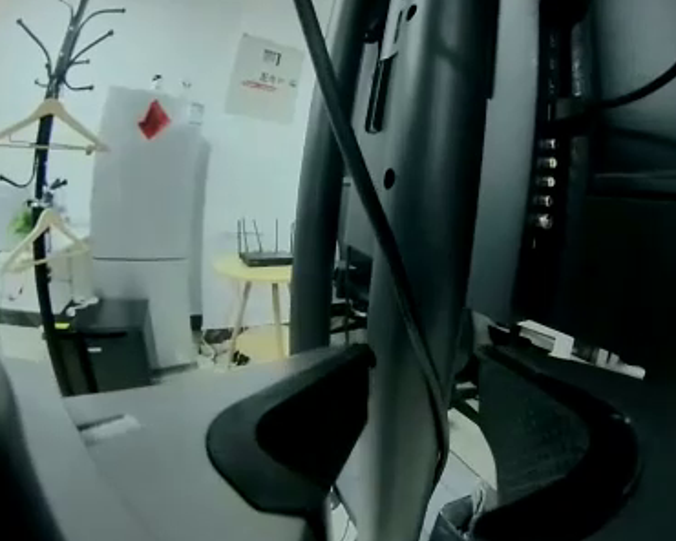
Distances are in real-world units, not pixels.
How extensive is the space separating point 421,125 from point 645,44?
0.175m

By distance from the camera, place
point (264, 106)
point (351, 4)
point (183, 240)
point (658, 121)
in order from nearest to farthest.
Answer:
point (658, 121) → point (351, 4) → point (183, 240) → point (264, 106)

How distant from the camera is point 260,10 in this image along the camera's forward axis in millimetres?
1500

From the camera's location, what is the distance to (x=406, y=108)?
0.115 metres

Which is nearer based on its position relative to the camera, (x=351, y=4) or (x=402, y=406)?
(x=402, y=406)

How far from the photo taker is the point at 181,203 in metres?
1.437

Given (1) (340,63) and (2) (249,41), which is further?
(2) (249,41)

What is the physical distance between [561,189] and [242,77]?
2105 millimetres

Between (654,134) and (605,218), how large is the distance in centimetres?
6.4

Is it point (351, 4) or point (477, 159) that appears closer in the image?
point (477, 159)

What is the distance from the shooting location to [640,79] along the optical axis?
7.6 cm

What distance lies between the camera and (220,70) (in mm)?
1574

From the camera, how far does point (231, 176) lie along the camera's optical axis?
1.806 m

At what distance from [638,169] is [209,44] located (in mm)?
2304

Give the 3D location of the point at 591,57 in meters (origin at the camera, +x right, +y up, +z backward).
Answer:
(0.171, 0.148, -0.101)

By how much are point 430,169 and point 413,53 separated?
0.059 meters

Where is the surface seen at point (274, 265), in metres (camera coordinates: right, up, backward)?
(-0.319, 0.019, -1.445)

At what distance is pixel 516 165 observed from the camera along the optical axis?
0.492 ft

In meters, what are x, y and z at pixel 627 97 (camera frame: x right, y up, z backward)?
(0.178, 0.104, -0.087)

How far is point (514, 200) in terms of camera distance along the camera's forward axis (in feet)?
0.505

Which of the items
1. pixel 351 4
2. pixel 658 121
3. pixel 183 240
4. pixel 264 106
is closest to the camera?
pixel 658 121

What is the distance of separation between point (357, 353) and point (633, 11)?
0.275 m

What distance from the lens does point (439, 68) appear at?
0.320 feet
